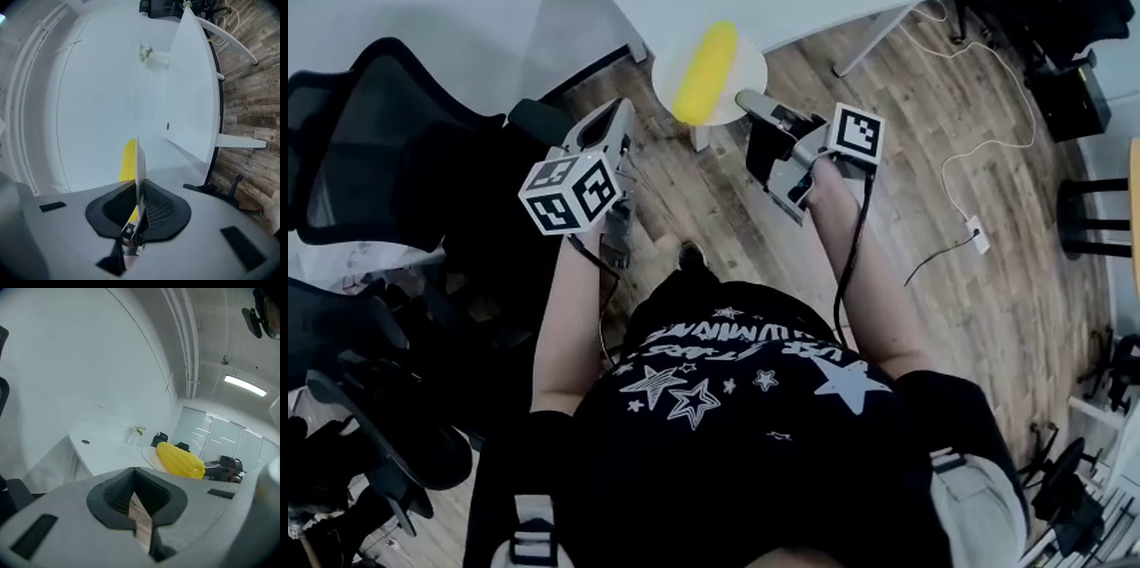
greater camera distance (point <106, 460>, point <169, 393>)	point <169, 393>
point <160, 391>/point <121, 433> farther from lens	point <160, 391>
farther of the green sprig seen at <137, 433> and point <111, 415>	the green sprig seen at <137, 433>
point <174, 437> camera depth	9.6 feet
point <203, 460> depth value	7.7 feet
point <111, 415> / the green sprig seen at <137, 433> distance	1.6 feet
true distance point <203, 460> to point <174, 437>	4.2 feet
